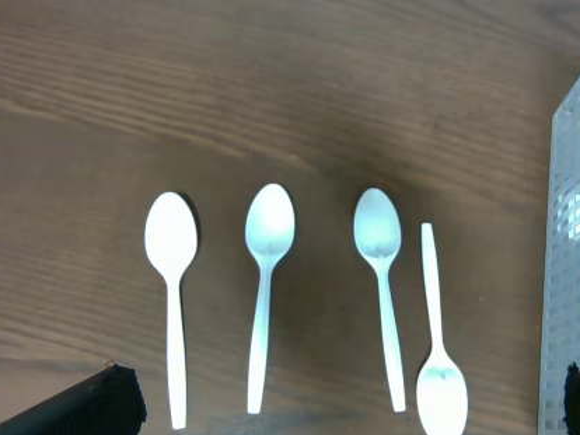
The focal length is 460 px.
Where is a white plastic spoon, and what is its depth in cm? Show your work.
Position in the image: (171, 235)
Endpoints: (170, 192), (170, 424)
Apparent size = 424 - 192 = 232 px
True size ≈ 16.7 cm
Distance = focal length × true size / apparent size = 460 × 16.7 / 232 = 33.1 cm
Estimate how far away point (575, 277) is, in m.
0.32
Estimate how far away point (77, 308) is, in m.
0.32
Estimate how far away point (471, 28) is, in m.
0.46
